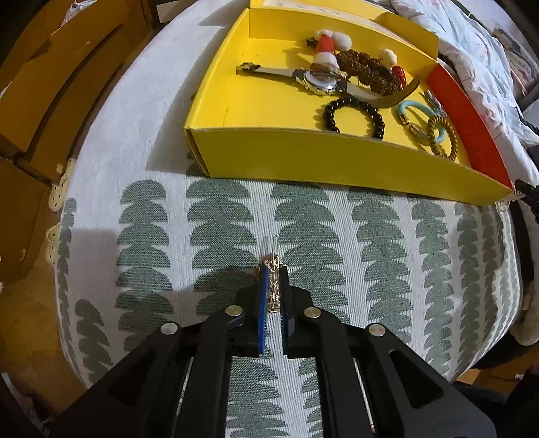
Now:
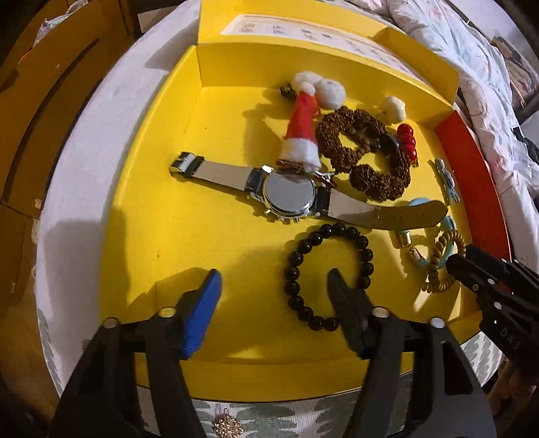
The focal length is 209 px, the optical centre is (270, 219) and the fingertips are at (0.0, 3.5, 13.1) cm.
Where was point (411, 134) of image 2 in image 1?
[401, 71]
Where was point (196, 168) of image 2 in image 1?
[256, 69]
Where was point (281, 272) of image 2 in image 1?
[320, 118]
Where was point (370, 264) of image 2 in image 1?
[381, 122]
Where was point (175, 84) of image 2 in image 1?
[239, 27]
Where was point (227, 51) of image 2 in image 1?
[269, 14]
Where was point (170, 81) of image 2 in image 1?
[237, 24]
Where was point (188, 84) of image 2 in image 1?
[243, 32]
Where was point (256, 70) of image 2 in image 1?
[288, 29]
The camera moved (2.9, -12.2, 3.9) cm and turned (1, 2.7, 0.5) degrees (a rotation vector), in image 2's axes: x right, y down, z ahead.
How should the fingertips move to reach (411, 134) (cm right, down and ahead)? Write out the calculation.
Same point in image 1: (401, 71)
Lens distortion: too large to triangulate
Depth by eye ~ 16.9 cm
Right of the camera ~ 14.8 cm
Down from the camera ~ -8.9 cm
Offset = (right, down, depth) - fingertips = (14.8, -8.9, 16.9) - (0.0, 3.5, 13.1) = (14.8, -12.4, 3.8) cm
Between the fingers? no
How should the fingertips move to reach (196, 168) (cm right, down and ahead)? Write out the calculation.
Same point in image 1: (256, 69)
Lens distortion: too large to triangulate
Depth by eye ~ 14.3 cm
Right of the camera ~ -5.4 cm
Down from the camera ~ -3.8 cm
Offset = (right, down, depth) - fingertips = (-5.4, -3.8, 14.3) - (0.0, 3.5, 13.1) = (-5.4, -7.3, 1.2) cm
Between the fingers? no
